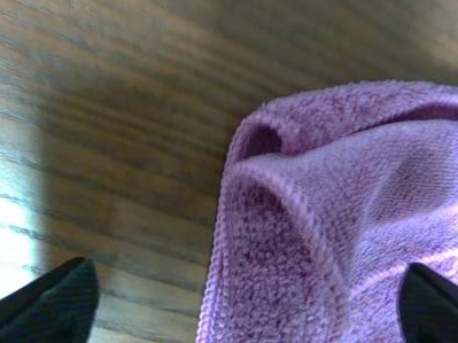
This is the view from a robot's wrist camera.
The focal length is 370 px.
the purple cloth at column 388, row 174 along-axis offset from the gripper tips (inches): 1
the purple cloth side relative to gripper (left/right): right
